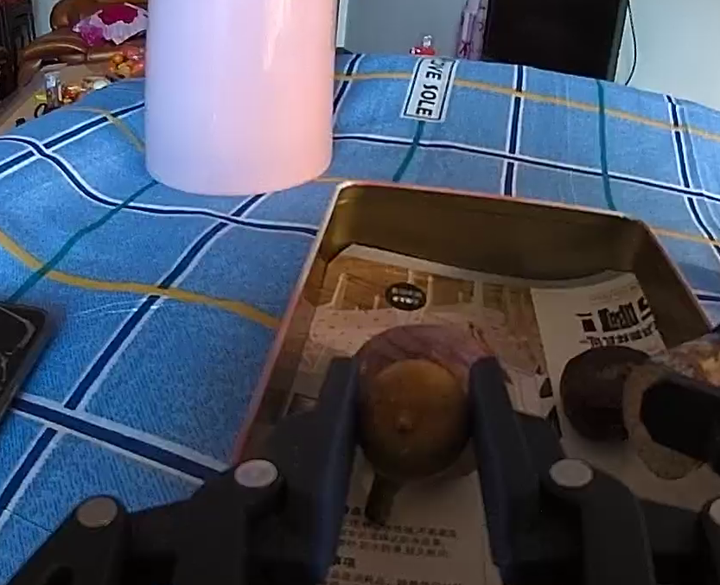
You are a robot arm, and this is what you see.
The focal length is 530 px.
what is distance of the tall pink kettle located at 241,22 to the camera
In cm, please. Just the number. 27.4
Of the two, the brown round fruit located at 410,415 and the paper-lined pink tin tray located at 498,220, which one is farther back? paper-lined pink tin tray
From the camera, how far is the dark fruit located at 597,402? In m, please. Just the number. 0.169
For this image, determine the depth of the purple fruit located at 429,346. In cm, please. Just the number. 14.3
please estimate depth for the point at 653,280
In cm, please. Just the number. 21.1
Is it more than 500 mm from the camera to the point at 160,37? No.
